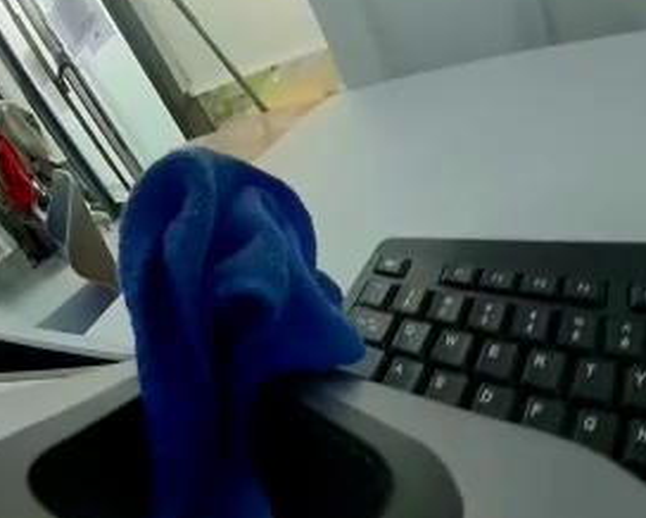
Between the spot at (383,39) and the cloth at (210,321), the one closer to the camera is the cloth at (210,321).
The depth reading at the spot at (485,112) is 35 centimetres.
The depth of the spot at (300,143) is 47 centimetres.
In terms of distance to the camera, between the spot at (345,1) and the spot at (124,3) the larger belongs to the spot at (124,3).
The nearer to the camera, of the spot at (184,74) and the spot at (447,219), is the spot at (447,219).
